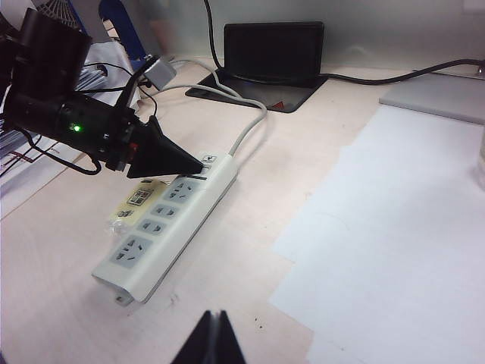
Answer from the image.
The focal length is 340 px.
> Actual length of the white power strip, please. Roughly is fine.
About 0.19 m.
